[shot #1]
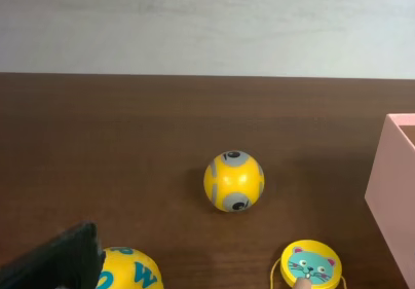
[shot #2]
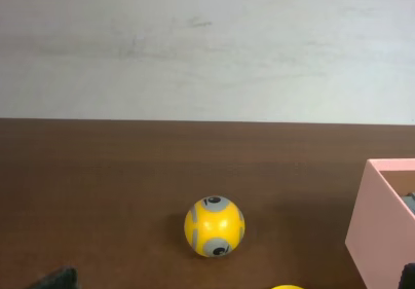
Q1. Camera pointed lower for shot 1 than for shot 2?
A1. yes

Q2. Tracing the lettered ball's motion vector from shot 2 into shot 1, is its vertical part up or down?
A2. up

